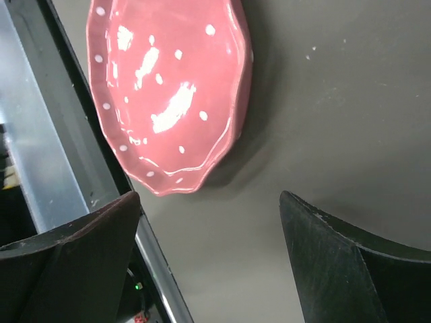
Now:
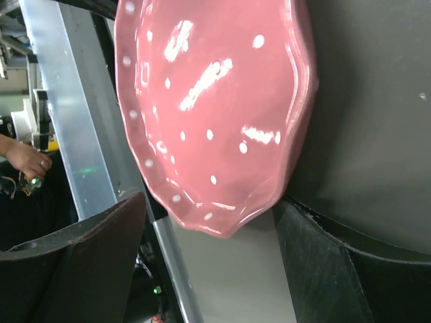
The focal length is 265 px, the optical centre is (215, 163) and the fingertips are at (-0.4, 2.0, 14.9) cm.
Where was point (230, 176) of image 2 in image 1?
[195, 143]
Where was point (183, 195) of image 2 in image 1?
[156, 170]
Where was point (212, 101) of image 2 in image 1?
[176, 81]
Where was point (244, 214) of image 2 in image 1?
[208, 166]
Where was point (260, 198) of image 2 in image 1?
[220, 148]
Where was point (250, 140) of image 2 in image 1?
[208, 109]
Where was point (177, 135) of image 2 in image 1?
[148, 118]
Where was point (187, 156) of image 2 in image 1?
[158, 135]
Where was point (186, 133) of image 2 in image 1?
[156, 114]
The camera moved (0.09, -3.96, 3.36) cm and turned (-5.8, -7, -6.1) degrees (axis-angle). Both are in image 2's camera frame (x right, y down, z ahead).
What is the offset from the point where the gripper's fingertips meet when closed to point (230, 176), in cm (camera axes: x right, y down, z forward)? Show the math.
Match in image 1: (195, 143)
Lens distortion: small
Corrected for the turn = (195, 143) rotated by (5.8, 7, 6.1) degrees = (231, 115)
Disparity in y = 115 - 176 = -61 px
Pixels from centre = 115 - 163 = -48 px
Depth = (focal length * move down - pixels from centre * move ahead) / disparity = (265 * (-3.96) - (-48) * 3.36) / (-61) = (-1049.4 - (-161.28)) / (-61) = -888.12 / (-61) = 14.6 cm
Right of the camera = (x - centre x) * depth / focal length = (230 - 215) * 14.6 / 265 = 0.8 cm
Down from the camera = (y - centre y) * depth / focal length = (176 - 163) * 14.6 / 265 = 0.7 cm
From the fingertips = (right, down, depth) - fingertips = (0.8, 0.7, 14.6) - (-0.4, 2.0, 14.9) = (1.2, -1.3, -0.3) cm
Between the fingers? maybe
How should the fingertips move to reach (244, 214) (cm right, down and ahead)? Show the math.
Match in image 1: (208, 166)
Lens distortion: small
Corrected for the turn = (208, 166) rotated by (5.8, 7, 6.1) degrees = (242, 140)
Disparity in y = 140 - 214 = -74 px
Pixels from centre = 140 - 163 = -23 px
Depth = (focal length * move down - pixels from centre * move ahead) / disparity = (265 * (-3.96) - (-23) * 3.36) / (-74) = (-1049.4 - (-77.28)) / (-74) = -972.12 / (-74) = 13.1 cm
Right of the camera = (x - centre x) * depth / focal length = (244 - 215) * 13.1 / 265 = 1.4 cm
Down from the camera = (y - centre y) * depth / focal length = (214 - 163) * 13.1 / 265 = 2.5 cm
From the fingertips = (right, down, depth) - fingertips = (1.4, 2.5, 13.1) - (-0.4, 2.0, 14.9) = (1.8, 0.5, -1.8) cm
Between the fingers? maybe
